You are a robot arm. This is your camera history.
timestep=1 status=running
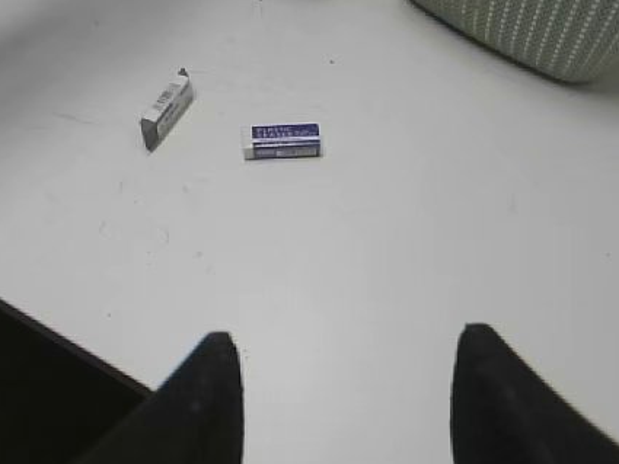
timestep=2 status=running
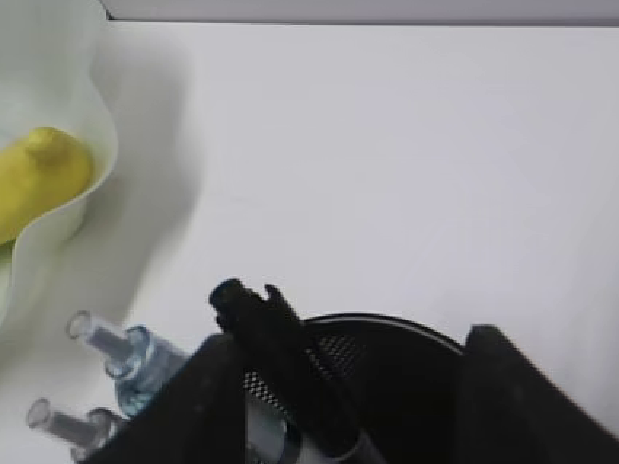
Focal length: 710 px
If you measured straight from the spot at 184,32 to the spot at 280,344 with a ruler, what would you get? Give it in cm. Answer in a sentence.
The direct distance between the spot at 184,32 and the spot at 280,344 works out to 25 cm.
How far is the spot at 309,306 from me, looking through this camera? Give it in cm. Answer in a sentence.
The camera is separated from the spot at 309,306 by 26 cm.
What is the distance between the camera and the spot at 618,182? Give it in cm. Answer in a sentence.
In camera coordinates, the spot at 618,182 has a depth of 24 cm.
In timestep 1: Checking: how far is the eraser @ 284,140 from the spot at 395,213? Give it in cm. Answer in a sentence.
The 3D distance between the eraser @ 284,140 and the spot at 395,213 comes to 8 cm.
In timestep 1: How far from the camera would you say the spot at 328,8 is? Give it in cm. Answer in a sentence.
In camera coordinates, the spot at 328,8 has a depth of 54 cm.
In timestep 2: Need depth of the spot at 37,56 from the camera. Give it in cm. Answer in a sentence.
The depth of the spot at 37,56 is 34 cm.
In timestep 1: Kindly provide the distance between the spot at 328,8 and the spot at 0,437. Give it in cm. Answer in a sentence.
Between the spot at 328,8 and the spot at 0,437, the distance is 85 cm.
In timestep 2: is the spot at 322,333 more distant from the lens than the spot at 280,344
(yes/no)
yes
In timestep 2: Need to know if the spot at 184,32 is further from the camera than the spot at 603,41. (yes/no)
yes
